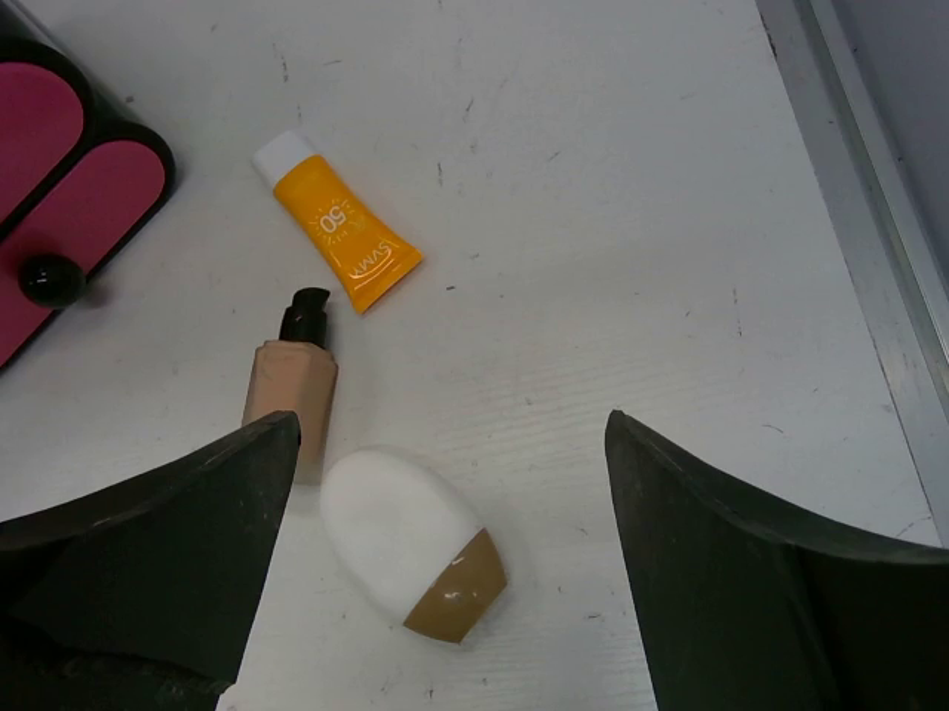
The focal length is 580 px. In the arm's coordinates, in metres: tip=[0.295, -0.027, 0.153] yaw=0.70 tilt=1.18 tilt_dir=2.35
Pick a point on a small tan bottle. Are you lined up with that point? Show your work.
Small tan bottle: pixel (294, 366)
Where the gripper would land if lowered straight down: (518, 477)
Gap right in the picture ~ -0.104 m
Gap up in the picture ~ 0.051 m
Picture right, in the arm's axes = (cos(yaw), sin(yaw)) = (cos(0.70), sin(0.70)) = (0.765, 0.644)
Picture up, in the arm's axes = (-sin(yaw), cos(yaw)) = (-0.644, 0.765)
Move = gap right * picture right + gap up * picture up = -0.104 * (0.765, 0.644) + 0.051 * (-0.644, 0.765) = (-0.112, -0.028) m
Goal = tip + move = (0.295, -0.027) + (-0.112, -0.028) = (0.183, -0.055) m
Distance to move = sqrt((-0.112)**2 + (-0.028)**2) = 0.115 m
Lined up (within 0.02 m)? 0.115 >= 0.02, so no
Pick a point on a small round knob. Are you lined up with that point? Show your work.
Small round knob: pixel (51, 277)
Where the gripper would land if lowered straight down: (518, 477)
Gap right in the picture ~ -0.247 m
Gap up in the picture ~ 0.104 m
Picture right, in the arm's axes = (cos(yaw), sin(yaw)) = (cos(0.70), sin(0.70)) = (0.765, 0.644)
Picture up, in the arm's axes = (-sin(yaw), cos(yaw)) = (-0.644, 0.765)
Move = gap right * picture right + gap up * picture up = -0.247 * (0.765, 0.644) + 0.104 * (-0.644, 0.765) = (-0.256, -0.080) m
Goal = tip + move = (0.295, -0.027) + (-0.256, -0.080) = (0.039, -0.107) m
Distance to move = sqrt((-0.256)**2 + (-0.080)**2) = 0.268 m
Lined up (within 0.02 m)? 0.268 >= 0.02, so no
